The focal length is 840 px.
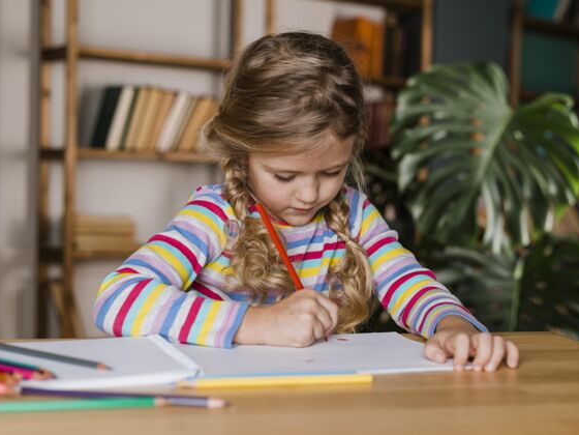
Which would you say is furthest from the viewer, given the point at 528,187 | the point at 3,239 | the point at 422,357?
the point at 3,239

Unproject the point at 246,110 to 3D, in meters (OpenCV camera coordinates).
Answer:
(-0.06, -0.16, 1.24)

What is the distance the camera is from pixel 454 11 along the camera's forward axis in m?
3.84

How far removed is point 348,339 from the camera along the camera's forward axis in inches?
39.5

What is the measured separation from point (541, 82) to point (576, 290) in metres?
2.64

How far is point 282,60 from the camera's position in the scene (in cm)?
124

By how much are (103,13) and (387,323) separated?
1681mm

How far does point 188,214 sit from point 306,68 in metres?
0.28

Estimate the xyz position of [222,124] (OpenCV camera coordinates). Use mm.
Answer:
(-103, -143, 1295)

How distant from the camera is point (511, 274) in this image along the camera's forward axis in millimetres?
2226

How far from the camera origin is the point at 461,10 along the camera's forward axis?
3864 millimetres

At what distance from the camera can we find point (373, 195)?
298 centimetres

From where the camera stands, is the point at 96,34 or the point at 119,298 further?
the point at 96,34

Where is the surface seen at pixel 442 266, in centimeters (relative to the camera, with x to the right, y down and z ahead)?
(42, 14, 231)

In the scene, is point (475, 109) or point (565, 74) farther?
point (565, 74)

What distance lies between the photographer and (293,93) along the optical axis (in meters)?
1.22

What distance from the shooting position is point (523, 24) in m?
4.12

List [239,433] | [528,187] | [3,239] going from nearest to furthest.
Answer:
1. [239,433]
2. [528,187]
3. [3,239]

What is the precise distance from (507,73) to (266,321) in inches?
134

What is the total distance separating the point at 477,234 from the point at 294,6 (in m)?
1.87

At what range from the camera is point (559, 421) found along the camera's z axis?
26.4 inches

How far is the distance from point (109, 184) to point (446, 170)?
1.54 m

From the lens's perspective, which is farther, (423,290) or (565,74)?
(565,74)
